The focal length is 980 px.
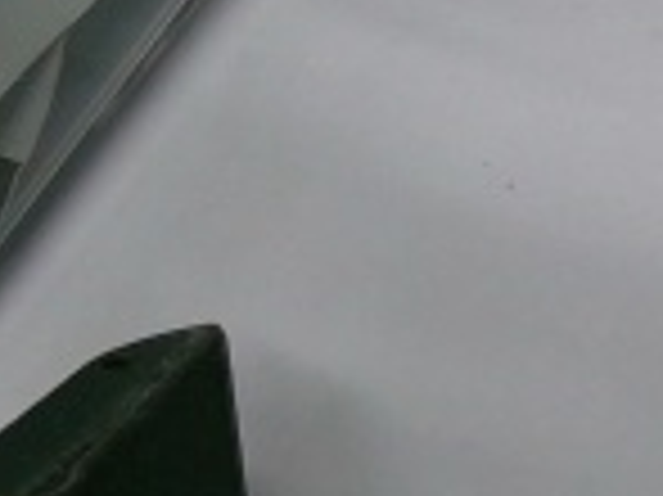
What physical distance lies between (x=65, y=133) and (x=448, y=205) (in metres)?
0.044

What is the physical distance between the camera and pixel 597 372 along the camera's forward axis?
104mm

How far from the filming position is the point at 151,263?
0.404 feet

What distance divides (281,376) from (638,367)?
39 millimetres

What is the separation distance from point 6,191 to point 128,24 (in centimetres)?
2.5

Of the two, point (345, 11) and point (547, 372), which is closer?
point (547, 372)

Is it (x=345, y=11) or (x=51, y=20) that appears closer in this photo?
(x=51, y=20)

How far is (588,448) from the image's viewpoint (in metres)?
0.100

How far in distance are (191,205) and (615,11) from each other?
0.061 m

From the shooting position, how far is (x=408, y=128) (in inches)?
4.99

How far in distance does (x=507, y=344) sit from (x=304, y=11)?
58 millimetres

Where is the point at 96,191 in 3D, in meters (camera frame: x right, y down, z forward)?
(-0.027, -0.006, 0.130)

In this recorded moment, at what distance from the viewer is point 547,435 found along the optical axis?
10.1 cm

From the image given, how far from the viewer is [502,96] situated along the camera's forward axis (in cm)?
12.7

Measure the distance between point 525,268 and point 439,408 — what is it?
2.0 centimetres

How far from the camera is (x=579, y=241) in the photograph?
0.113 metres

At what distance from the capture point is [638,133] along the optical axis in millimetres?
120

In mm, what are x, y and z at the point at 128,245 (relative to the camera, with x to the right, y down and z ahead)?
(-23, 0, 125)

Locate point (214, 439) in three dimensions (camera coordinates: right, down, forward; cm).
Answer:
(-1.0, 1.7, 8.8)

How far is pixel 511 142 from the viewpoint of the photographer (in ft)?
0.402
